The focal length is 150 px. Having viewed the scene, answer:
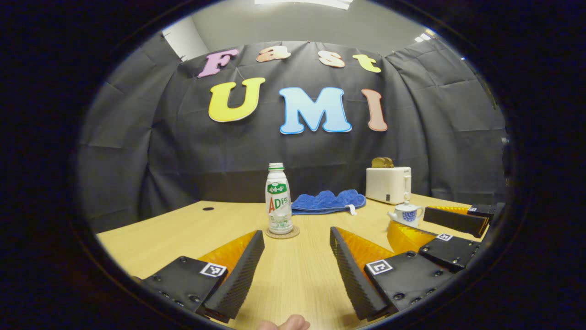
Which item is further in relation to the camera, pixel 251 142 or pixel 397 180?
pixel 251 142

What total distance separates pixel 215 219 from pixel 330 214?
17.89 inches

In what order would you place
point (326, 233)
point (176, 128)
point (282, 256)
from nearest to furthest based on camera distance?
point (282, 256) < point (326, 233) < point (176, 128)

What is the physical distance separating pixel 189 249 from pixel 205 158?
1.853 feet

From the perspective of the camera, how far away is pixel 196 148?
68.2cm

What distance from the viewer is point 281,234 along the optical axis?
37.7cm

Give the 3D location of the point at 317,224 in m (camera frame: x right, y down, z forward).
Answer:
(0.082, 0.214, 0.449)

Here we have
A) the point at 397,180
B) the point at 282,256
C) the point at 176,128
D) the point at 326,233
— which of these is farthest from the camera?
the point at 176,128

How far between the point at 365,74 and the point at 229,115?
0.943 metres

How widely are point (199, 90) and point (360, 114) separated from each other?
40.51 inches

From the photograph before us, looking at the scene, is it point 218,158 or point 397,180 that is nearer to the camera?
point 397,180

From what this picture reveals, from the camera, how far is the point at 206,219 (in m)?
0.479

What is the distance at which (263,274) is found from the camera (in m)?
0.204

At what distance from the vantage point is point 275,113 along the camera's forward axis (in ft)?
2.309

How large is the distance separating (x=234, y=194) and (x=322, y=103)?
722 millimetres

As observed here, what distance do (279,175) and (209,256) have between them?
0.310m

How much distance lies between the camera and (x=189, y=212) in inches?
21.21

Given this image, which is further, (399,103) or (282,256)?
(399,103)

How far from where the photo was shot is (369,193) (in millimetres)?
666

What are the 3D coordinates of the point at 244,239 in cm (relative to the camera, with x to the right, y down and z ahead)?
(-4.6, 7.7, 11.8)

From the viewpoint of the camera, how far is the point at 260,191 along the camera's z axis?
2.346 ft

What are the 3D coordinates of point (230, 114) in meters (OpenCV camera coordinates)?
(-0.335, -0.325, 0.691)

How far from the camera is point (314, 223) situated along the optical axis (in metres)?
0.462
